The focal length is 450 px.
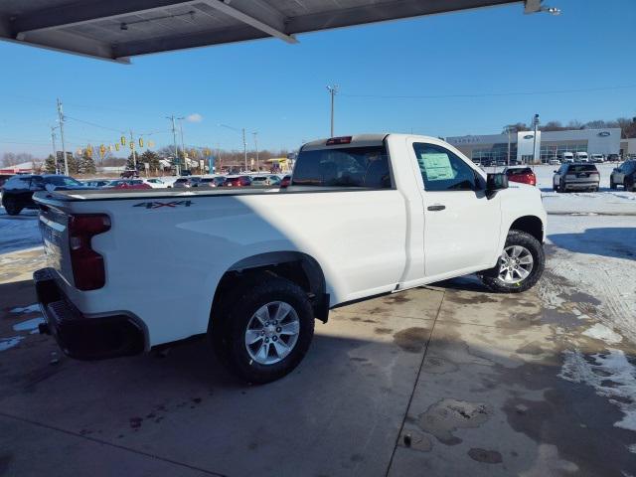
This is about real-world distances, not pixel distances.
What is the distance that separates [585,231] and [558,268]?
14.0ft

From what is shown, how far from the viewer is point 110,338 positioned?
2.97 metres

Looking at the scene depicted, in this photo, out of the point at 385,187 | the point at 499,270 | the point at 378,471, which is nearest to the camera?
the point at 378,471

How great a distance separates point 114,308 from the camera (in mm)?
2914

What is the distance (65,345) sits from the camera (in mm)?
2932

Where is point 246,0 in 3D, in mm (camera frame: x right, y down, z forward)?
(-1254, -4201, 7941)

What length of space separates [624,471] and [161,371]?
11.4ft

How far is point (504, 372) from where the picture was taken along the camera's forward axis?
3775 millimetres

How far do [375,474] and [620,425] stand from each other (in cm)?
172

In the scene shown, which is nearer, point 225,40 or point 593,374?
point 593,374

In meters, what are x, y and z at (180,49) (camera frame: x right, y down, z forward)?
(-3.10, -4.26, 10.13)

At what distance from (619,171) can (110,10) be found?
1001 inches

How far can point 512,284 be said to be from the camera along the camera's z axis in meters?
5.92

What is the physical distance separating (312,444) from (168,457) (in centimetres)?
90

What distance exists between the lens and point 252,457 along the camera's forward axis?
2.78 meters

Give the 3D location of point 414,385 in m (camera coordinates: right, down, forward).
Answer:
(0.77, 1.17, 3.59)

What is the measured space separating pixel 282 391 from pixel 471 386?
149cm

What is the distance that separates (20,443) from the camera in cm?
296

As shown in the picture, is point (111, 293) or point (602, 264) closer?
point (111, 293)

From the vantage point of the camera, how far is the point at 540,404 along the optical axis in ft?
10.7

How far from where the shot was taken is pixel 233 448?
9.39 feet

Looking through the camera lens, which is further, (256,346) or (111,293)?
(256,346)

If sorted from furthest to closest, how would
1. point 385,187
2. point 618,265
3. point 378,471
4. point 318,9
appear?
point 318,9, point 618,265, point 385,187, point 378,471
